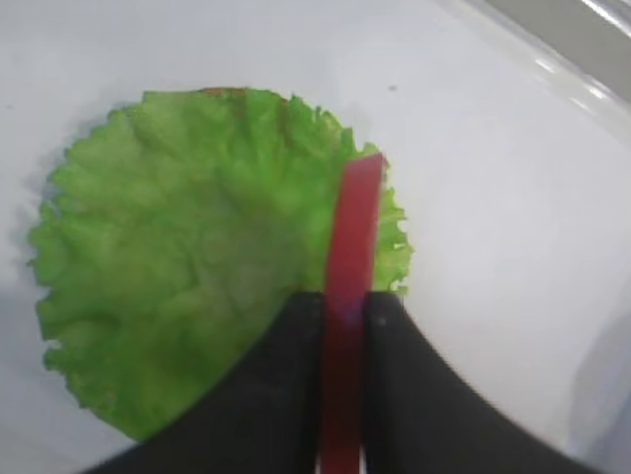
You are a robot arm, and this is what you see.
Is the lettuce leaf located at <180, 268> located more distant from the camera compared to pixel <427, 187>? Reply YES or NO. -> NO
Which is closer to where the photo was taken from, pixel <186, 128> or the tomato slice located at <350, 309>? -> tomato slice located at <350, 309>
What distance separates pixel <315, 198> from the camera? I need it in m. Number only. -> 0.213
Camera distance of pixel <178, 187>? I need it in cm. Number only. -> 20.7
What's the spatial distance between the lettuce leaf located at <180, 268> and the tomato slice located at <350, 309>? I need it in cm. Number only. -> 10.3
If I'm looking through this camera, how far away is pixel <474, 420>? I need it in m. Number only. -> 0.075
